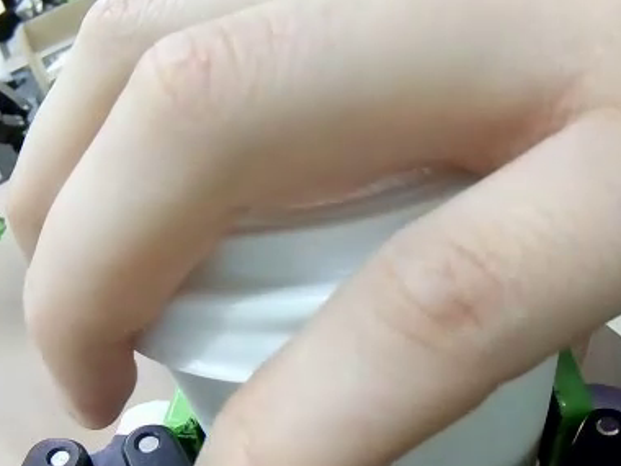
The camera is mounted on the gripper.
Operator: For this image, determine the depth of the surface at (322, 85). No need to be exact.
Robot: Roughly 6 centimetres from the viewpoint.
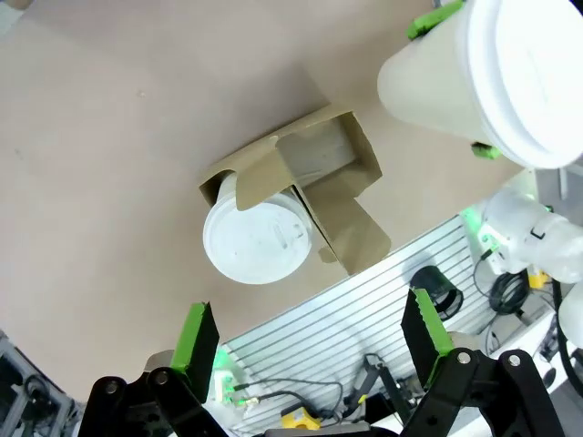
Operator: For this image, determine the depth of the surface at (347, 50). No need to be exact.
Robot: Roughly 37 centimetres from the viewpoint.
